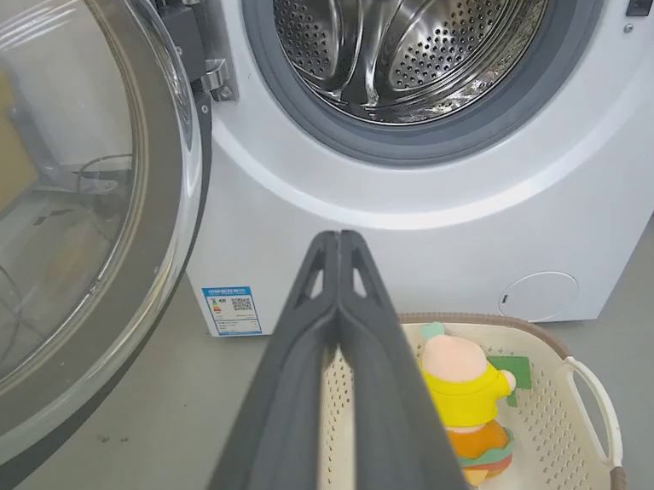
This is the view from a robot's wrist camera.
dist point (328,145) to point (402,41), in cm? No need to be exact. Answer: I'd say 39 centimetres.
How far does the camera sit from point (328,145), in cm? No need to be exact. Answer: 47 centimetres.
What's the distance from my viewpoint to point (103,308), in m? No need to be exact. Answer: The camera is 0.31 metres from point (103,308).
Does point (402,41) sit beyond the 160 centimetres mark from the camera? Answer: no
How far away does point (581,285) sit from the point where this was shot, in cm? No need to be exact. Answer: I'd say 58 centimetres.
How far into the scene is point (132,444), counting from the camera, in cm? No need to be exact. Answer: It's 59 centimetres away.
